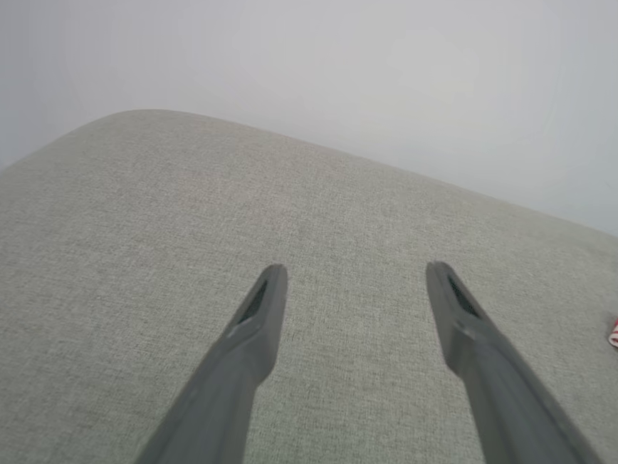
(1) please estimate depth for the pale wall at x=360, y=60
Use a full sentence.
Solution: In this image, the depth of the pale wall at x=360, y=60 is roughly 49.8 cm.
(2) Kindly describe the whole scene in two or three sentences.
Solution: A large, plain surface covered in grey woven fabric fills most of the view, and a pale, featureless wall-like area lies beyond its upper edge. Two dark gripper fingers reach in from the bottom of the image with nothing held between them. A small part of a red and white object is visible at the right edge.
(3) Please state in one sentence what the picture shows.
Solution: The picture shows two dark grey gripper fingers in front of a broad surface of grey woven fabric, with a pale background behind it.
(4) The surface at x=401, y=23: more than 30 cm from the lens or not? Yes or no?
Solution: yes
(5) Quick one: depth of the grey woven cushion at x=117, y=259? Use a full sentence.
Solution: The grey woven cushion at x=117, y=259 sits 24.3 cm from the camera.
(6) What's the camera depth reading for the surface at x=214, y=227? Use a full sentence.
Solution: As far as I can tell, the surface at x=214, y=227 is 27.6 cm from the camera.
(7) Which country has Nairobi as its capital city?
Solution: Nairobi is the capital city of Kenya.
